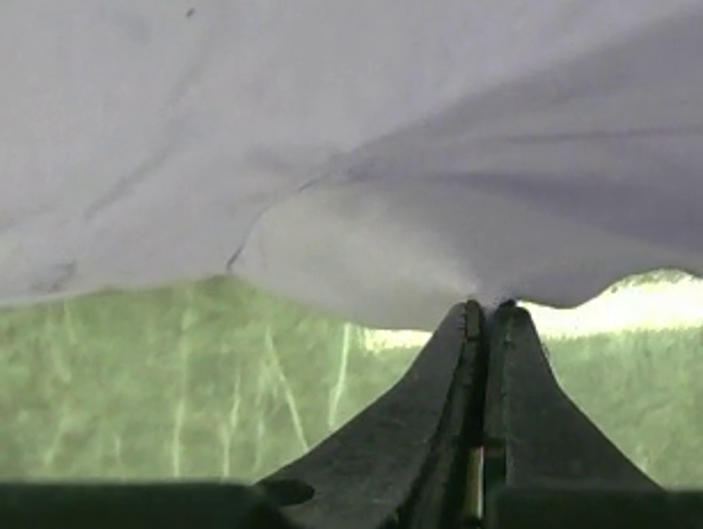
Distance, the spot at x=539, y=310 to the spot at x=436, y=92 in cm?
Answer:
8.6 centimetres
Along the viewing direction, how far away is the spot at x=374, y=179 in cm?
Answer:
33.5 centimetres
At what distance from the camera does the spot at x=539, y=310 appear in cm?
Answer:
31.6 centimetres
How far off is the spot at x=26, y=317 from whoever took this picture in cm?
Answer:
47.3 centimetres
